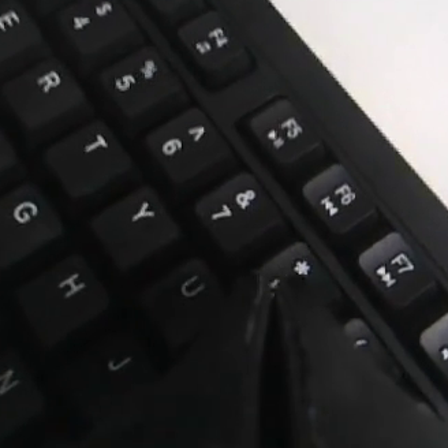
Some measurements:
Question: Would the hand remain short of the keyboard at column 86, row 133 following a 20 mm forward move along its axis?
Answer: Yep

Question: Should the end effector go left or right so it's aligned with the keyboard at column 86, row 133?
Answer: Left

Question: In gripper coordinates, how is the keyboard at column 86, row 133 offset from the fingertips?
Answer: Left: 39 mm; up: 31 mm; forward: 39 mm

